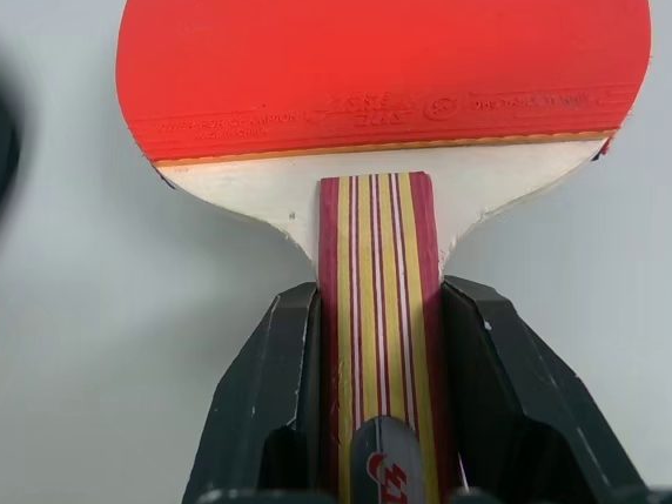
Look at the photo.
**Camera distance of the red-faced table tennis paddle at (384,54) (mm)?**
110 mm

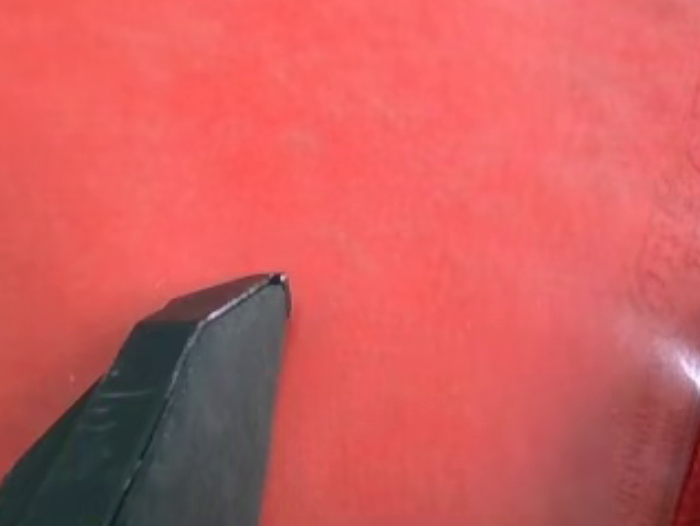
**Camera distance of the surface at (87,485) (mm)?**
64 mm

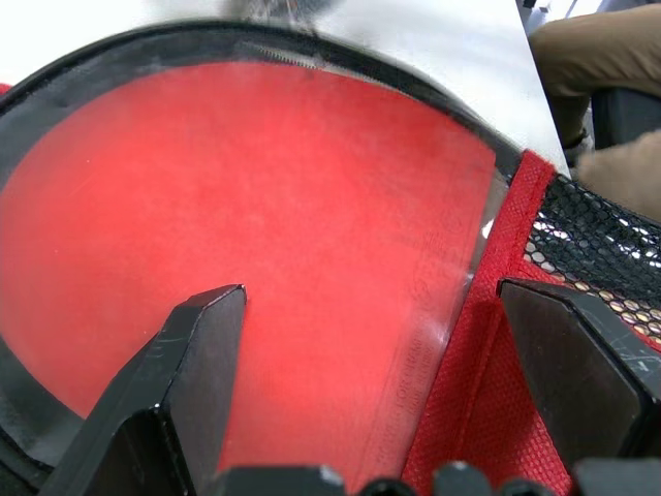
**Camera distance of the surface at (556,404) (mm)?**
77 mm

